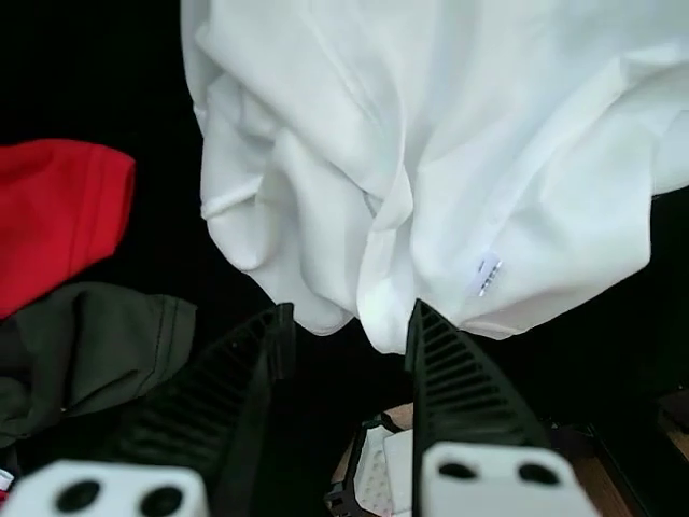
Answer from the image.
Q1. I'm wondering how far the point at (x=97, y=155) is from the point at (x=446, y=407). Answer in inches. Digits only.
A1. 8.3

Q2. Estimate how far from the lens the point at (x=220, y=416) is. Answer in inches. Digits only.
A2. 3.6

Q3. Estimate depth: the point at (x=97, y=155). Answer in inches. Digits only.
A3. 9.2

Q4. The point at (x=446, y=407) is how far from the camera? Answer in inches. Digits only.
A4. 3.7

Q5. The point at (x=125, y=94) to the point at (x=488, y=461), how far? Answer in inches. Digits only.
A5. 8.7

Q6. From the camera, how far is the point at (x=168, y=401)? Answer in inches. Digits only.
A6. 3.7

Q7. How far does the point at (x=152, y=451) sit from the point at (x=168, y=401)? Answer in inches. Digits only.
A7. 0.5

